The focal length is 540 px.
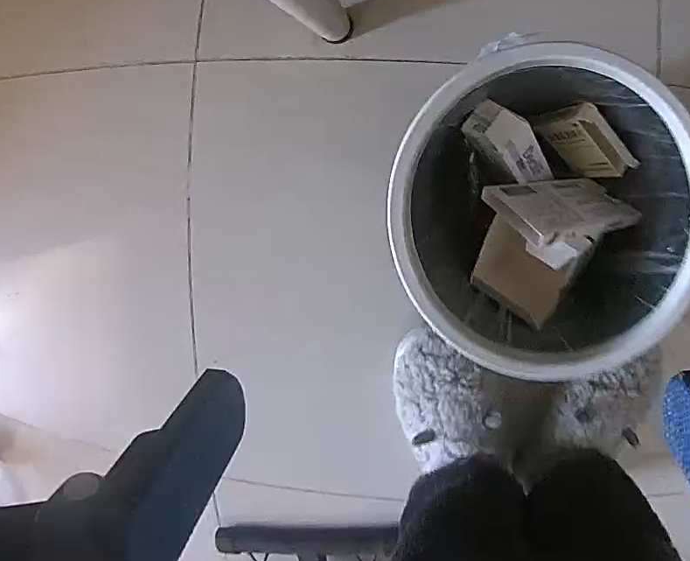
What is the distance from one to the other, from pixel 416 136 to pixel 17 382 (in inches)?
33.53

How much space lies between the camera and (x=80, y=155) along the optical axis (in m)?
0.712

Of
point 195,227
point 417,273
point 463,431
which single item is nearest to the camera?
point 417,273

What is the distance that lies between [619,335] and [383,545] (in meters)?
0.524

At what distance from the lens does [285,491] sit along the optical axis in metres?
0.763

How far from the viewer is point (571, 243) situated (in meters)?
0.394

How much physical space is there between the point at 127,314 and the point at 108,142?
245mm

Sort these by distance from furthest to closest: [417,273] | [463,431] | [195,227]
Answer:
[195,227] → [463,431] → [417,273]

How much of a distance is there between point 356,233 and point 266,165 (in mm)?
142

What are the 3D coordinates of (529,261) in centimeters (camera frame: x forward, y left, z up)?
(41.8, -14.9, 1.4)

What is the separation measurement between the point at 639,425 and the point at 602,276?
0.271m

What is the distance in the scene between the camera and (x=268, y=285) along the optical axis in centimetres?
69.5

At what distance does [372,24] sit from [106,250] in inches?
19.04

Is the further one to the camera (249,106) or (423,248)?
(249,106)

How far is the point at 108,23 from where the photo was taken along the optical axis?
0.663 meters

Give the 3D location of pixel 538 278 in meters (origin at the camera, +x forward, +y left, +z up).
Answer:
(0.419, -0.157, 0.000)

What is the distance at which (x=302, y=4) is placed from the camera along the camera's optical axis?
1.405ft

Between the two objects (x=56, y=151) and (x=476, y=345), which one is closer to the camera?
(x=476, y=345)

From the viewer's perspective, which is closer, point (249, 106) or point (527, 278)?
point (527, 278)

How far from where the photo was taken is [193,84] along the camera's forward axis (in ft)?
2.160

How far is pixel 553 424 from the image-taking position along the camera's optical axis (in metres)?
0.610

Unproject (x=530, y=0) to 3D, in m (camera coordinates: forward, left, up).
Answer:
(0.560, -0.216, 0.340)

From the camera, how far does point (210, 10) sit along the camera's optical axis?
2.080ft
